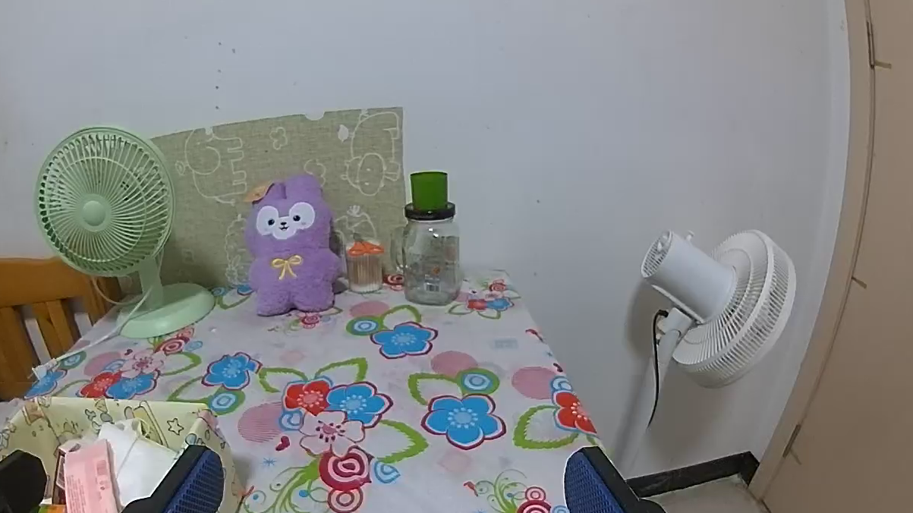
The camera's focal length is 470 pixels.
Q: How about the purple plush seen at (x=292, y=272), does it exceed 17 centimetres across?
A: no
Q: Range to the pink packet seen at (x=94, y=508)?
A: 24.5 centimetres
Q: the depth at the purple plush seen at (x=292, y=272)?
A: 66.1 centimetres
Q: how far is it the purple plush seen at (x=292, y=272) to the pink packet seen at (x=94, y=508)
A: 46.3 centimetres
